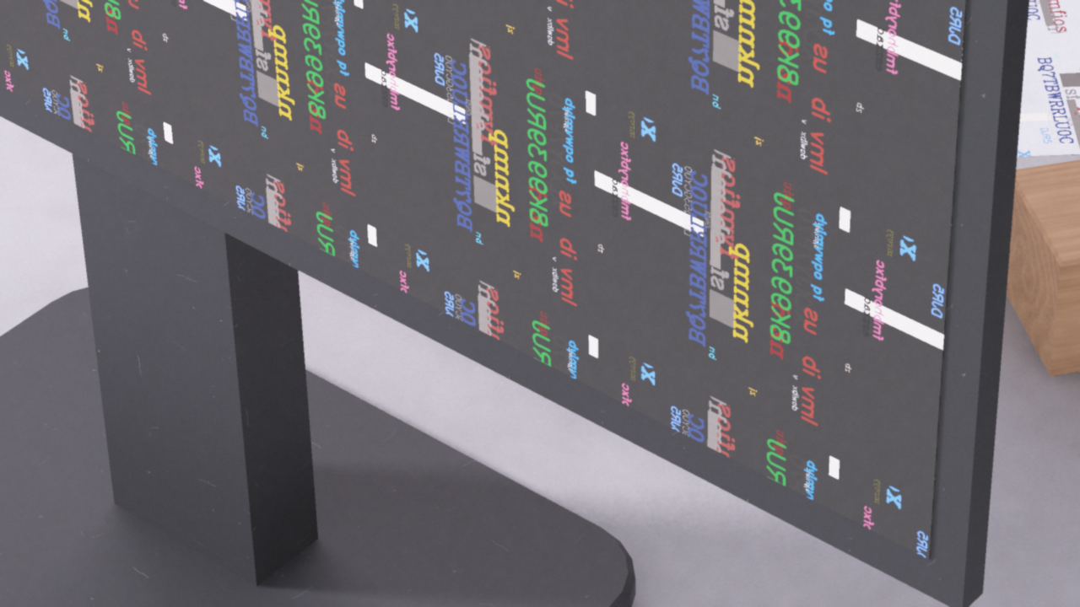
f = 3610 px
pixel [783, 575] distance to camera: 1.003 m
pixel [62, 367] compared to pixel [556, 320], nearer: pixel [556, 320]
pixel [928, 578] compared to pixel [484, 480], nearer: pixel [928, 578]
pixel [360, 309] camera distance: 1.100 m
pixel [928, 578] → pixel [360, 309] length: 0.349 m
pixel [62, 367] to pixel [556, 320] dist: 0.281 m
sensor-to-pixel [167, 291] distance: 0.944 m
